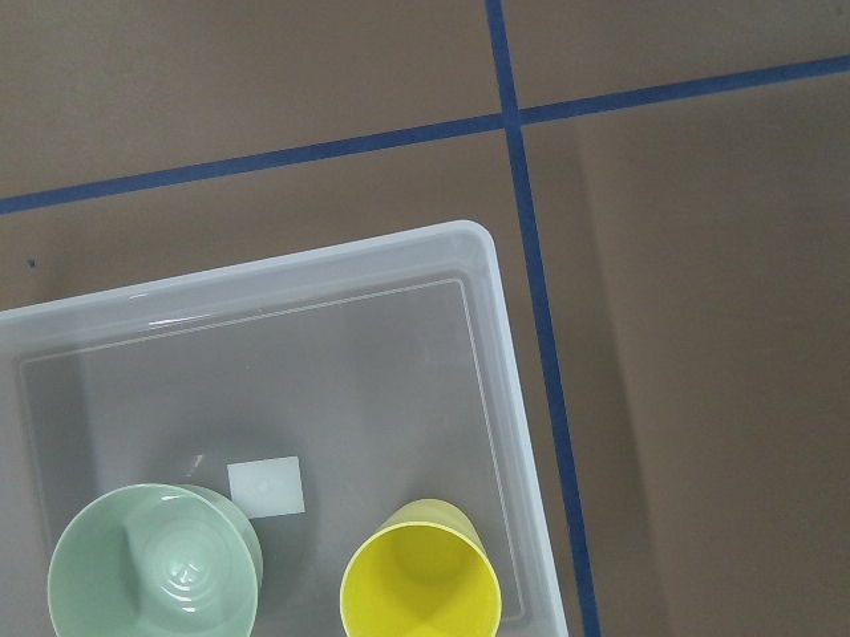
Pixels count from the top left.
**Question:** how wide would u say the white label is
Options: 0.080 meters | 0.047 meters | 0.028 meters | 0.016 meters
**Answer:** 0.047 meters

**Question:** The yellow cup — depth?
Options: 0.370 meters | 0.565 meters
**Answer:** 0.370 meters

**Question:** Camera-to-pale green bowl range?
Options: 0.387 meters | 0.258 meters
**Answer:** 0.387 meters

